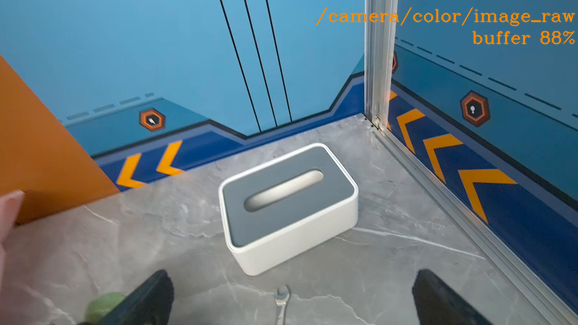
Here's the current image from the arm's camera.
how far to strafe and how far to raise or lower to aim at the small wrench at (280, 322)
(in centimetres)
Left 1.6 cm, then down 20.0 cm.
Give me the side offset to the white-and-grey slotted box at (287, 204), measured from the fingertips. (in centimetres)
Left 0.8 cm.
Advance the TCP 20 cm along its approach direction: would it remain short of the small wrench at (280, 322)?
No.
